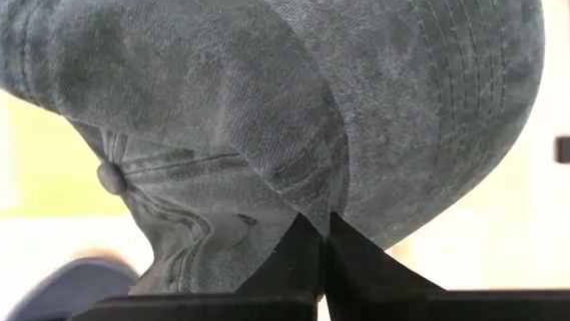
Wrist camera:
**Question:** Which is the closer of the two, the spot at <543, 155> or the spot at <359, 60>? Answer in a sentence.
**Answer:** The spot at <359, 60> is nearer the lens.

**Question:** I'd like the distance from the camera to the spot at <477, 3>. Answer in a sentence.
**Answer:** I'd say 4.1 inches.

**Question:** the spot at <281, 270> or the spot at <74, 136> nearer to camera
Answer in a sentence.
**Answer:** The spot at <281, 270> is closer to the camera.

